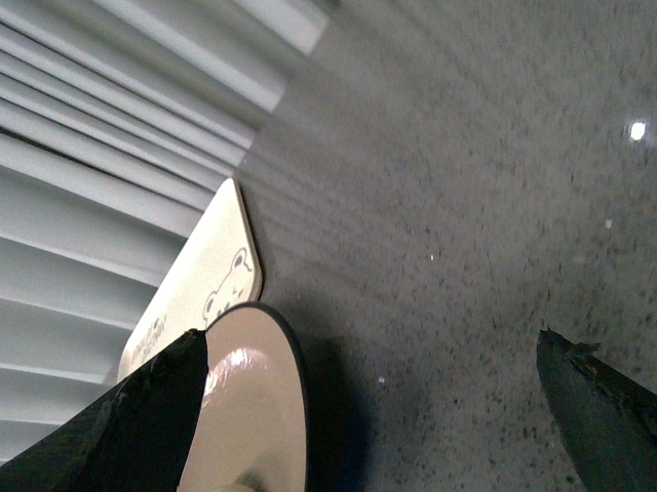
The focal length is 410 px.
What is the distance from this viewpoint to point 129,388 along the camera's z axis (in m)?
0.074

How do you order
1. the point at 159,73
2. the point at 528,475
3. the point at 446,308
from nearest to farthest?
the point at 528,475 < the point at 446,308 < the point at 159,73

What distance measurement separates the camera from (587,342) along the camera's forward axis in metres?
0.154

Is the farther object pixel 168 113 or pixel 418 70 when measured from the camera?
pixel 168 113

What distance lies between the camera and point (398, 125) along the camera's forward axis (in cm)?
30.9

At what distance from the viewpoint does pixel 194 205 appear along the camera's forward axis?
630 millimetres

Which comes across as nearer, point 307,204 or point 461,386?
point 461,386

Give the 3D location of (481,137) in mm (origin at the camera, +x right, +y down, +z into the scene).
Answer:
(89, -66, 237)

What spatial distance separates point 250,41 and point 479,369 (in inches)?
20.60

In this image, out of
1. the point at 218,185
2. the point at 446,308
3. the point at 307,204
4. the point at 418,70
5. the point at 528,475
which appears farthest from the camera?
the point at 218,185

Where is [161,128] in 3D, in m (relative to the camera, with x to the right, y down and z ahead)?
(-0.226, -0.166, 0.550)

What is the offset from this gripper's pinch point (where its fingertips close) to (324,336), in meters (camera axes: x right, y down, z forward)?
(-0.011, 0.038, 0.186)

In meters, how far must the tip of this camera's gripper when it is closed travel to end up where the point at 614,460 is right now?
0.054

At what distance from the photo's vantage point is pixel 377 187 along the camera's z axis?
303 millimetres

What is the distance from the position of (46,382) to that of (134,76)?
61.7 centimetres

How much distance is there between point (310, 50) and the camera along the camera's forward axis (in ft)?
1.789

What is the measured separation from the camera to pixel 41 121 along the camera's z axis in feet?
1.650

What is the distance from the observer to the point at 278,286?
0.368m

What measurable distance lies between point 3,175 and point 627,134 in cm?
67.8

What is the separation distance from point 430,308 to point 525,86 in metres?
0.134

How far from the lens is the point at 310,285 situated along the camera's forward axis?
0.326 m

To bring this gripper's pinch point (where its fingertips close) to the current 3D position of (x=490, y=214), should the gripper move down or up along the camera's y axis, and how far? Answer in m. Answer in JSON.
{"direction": "up", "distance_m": 0.041}

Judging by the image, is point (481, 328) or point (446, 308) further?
point (446, 308)

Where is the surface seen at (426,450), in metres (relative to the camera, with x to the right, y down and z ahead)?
(0.046, 0.094, 0.191)

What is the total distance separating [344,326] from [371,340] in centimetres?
3.0

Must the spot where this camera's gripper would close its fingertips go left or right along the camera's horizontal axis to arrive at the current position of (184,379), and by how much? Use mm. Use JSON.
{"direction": "left", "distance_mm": 38}

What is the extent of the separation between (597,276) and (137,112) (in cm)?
54.5
